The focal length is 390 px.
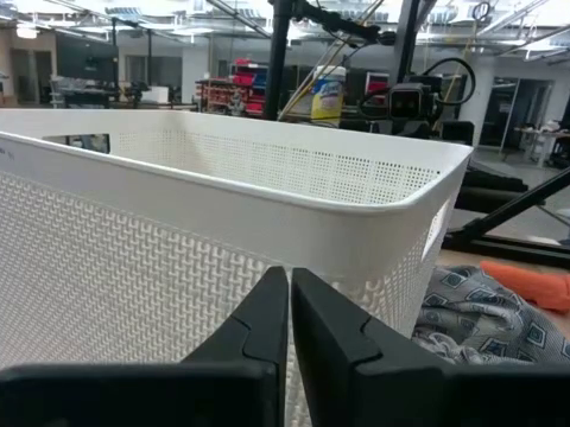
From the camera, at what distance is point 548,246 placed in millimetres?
800

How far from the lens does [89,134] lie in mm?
328

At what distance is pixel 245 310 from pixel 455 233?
0.817 m

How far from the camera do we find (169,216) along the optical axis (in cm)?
14.5

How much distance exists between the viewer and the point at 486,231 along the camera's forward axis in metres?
0.798

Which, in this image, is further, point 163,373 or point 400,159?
point 400,159

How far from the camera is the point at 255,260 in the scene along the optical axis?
0.438ft

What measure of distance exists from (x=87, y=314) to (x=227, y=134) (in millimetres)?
244

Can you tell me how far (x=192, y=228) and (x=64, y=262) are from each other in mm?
97

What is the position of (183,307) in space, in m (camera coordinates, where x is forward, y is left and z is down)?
(0.157, 0.042, 0.039)

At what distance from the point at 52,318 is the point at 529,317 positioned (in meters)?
0.451

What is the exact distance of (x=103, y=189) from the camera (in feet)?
0.518

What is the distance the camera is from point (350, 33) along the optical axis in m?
1.029

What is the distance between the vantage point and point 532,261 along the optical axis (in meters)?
0.779

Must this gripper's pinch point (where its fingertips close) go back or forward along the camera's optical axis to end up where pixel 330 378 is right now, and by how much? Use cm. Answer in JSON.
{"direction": "back", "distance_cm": 4.0}

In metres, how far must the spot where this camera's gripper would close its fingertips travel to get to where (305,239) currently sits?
0.018

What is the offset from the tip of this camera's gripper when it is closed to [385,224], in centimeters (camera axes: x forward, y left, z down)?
(1.9, -3.1, -1.6)

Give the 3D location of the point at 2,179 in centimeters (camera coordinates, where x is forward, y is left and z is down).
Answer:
(19.5, 15.2, -1.8)

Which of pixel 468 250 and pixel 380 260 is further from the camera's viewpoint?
pixel 468 250

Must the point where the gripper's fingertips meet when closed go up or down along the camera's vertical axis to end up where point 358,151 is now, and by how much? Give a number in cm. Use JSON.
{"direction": "up", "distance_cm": 8.0}

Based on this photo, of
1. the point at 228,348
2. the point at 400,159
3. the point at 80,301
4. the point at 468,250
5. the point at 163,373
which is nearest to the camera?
the point at 163,373

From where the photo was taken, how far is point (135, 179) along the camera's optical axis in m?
0.149

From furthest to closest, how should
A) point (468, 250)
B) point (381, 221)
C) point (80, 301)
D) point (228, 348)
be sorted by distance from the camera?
1. point (468, 250)
2. point (80, 301)
3. point (381, 221)
4. point (228, 348)

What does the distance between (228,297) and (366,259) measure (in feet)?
0.173

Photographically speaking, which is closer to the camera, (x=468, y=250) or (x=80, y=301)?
(x=80, y=301)

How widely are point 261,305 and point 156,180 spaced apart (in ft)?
0.276

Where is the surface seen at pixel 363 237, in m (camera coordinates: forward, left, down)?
(0.124, -0.025, 0.008)
